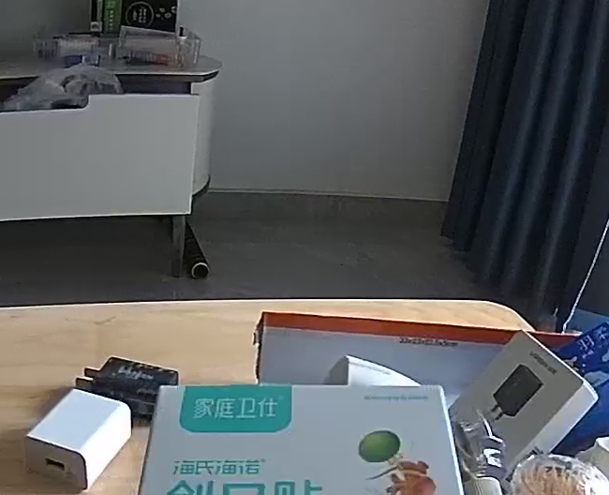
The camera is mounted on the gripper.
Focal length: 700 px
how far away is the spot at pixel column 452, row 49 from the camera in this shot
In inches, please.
69.6

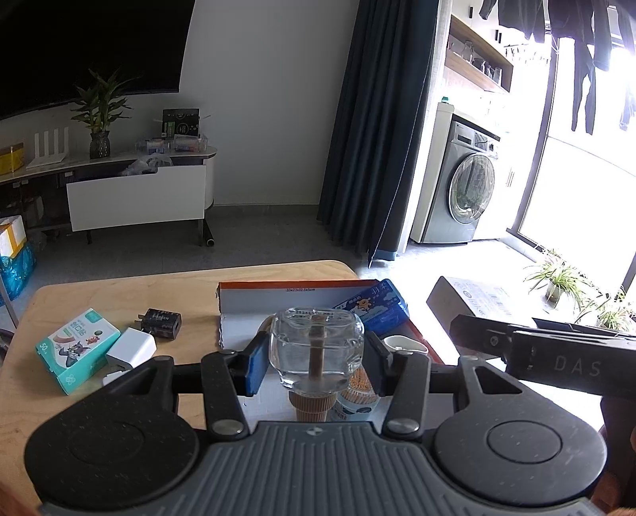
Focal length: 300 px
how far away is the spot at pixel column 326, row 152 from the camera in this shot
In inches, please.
66.9

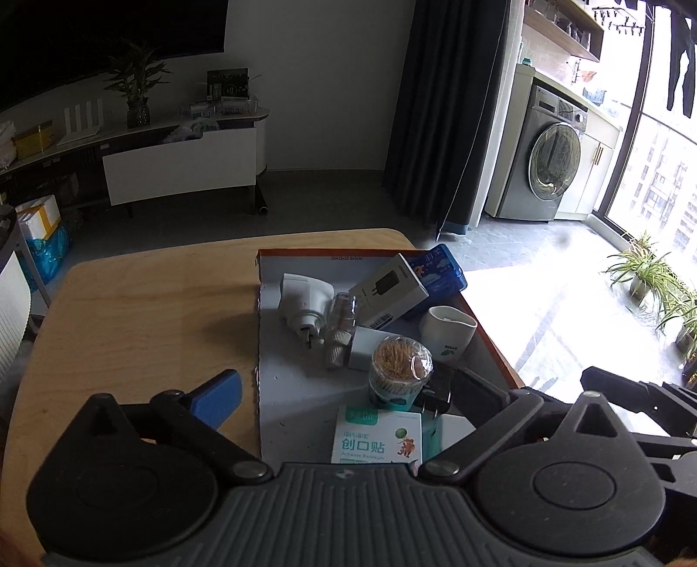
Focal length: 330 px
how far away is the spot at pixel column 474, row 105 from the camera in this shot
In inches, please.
39.7

